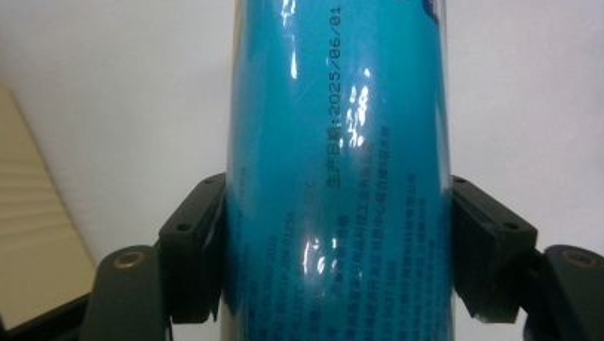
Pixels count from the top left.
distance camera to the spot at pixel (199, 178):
0.246 m
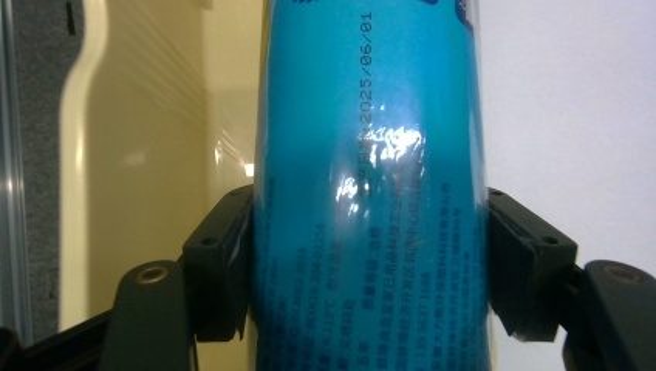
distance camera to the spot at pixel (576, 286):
0.070 m
